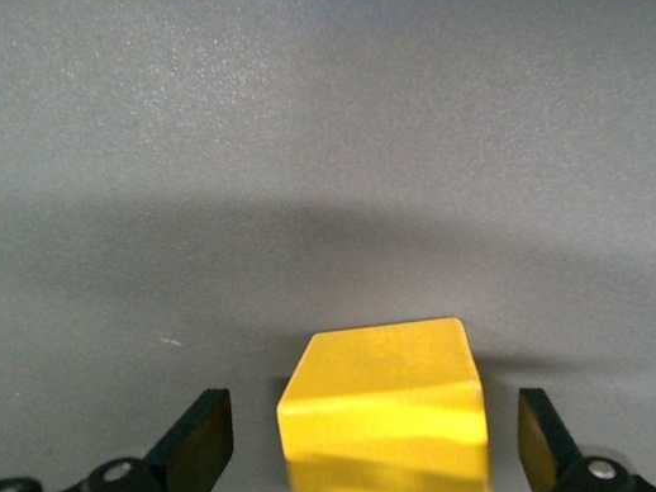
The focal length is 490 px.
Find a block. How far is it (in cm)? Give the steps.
Pixel: (384, 420)
Endpoints: (284, 448), (485, 424)
Size in pixels = √((485 − 284)² + (448 − 424)²) = 202 px
Actual size ≈ 4.8 cm
Depth = focal length × actual size ÷ size in pixels = 490 × 4.8 ÷ 202 = 11.6 cm
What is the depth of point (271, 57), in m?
0.149
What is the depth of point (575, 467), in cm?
10.7
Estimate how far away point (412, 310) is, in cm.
16.0
